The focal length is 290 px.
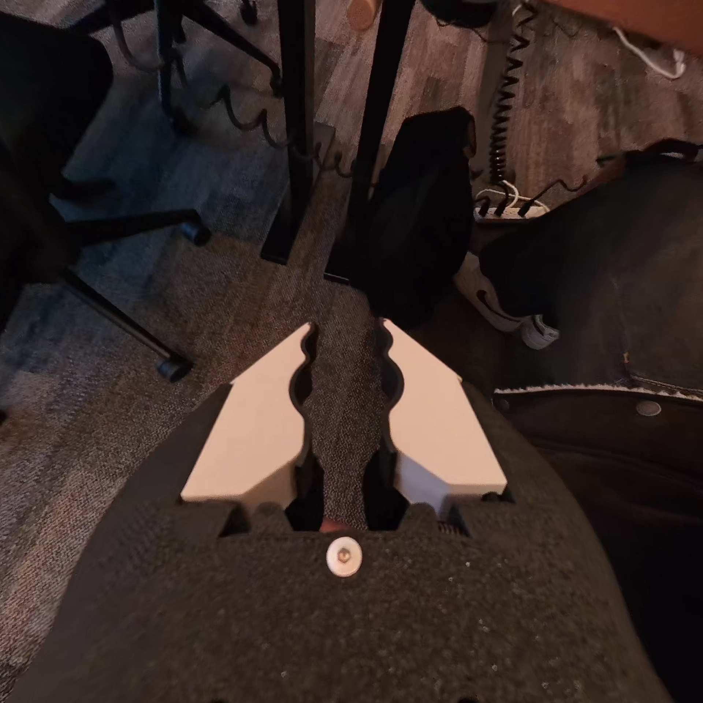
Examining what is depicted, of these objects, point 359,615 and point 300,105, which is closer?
point 359,615

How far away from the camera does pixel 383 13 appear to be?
1.629 feet

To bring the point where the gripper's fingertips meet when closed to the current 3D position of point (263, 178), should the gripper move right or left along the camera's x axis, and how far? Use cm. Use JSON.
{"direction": "left", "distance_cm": 28.2}

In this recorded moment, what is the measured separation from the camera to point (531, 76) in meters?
1.312

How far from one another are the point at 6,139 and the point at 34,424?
1.994ft

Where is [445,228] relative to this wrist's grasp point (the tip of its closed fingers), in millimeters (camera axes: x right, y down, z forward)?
(194, -241, 459)

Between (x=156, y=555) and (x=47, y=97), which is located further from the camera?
(x=47, y=97)

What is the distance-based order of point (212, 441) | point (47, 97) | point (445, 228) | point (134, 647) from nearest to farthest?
point (134, 647)
point (212, 441)
point (47, 97)
point (445, 228)

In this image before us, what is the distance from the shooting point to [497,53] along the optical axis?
1.293 m

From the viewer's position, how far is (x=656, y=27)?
22.8 centimetres

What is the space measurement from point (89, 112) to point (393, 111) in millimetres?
1056

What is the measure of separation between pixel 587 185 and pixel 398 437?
4.021 feet

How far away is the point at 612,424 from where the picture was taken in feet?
0.741

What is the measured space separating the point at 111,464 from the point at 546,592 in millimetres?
857

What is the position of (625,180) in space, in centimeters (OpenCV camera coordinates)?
(38.7, -24.1, 41.6)

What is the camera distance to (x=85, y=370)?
0.705 metres

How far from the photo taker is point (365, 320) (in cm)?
84.5

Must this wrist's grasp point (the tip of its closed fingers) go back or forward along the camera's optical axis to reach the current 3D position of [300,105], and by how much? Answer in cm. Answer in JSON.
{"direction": "forward", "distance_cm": 51.7}

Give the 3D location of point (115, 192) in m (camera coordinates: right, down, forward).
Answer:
(-0.686, -0.463, 0.856)

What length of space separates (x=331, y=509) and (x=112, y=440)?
52.5 centimetres

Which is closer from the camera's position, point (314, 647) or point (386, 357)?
point (314, 647)

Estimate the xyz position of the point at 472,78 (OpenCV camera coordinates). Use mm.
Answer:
(509, -1149, 1241)

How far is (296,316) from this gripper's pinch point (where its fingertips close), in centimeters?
68.9

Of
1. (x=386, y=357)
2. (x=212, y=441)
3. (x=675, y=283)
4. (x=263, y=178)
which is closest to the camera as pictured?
(x=212, y=441)

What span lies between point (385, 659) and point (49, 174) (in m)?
0.571

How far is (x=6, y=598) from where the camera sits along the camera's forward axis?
22.26 inches

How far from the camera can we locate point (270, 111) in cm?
103.0
